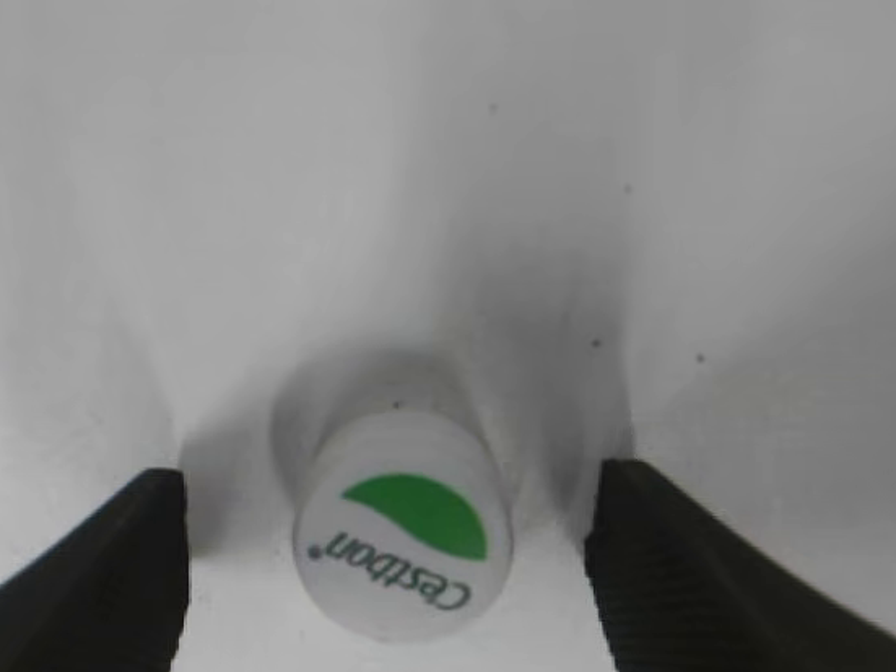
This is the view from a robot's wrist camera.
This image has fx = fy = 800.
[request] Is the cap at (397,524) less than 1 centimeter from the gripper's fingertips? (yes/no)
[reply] no
